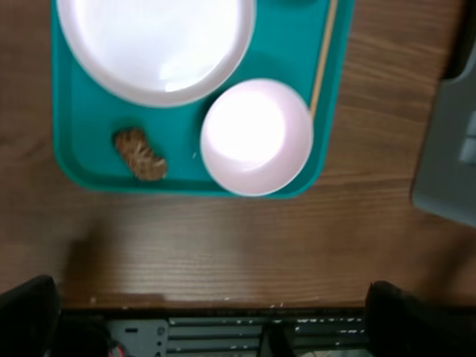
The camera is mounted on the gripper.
(1) Determine if the end effector, advanced 13 cm along its pointing direction, would still be short of the small plate near (x=160, y=50).
[1] No [2] Yes
Solution: 2
(2) Looking at this wrist-camera photo, should the end effector go up or down to be pointed right at the small plate near (x=160, y=50)?
[1] up [2] down
Solution: 1
(3) To get my fingers lined up with the small plate near (x=160, y=50), which way and how far do I move sideways?
[1] right 5.4 cm [2] left 5.4 cm
Solution: 2
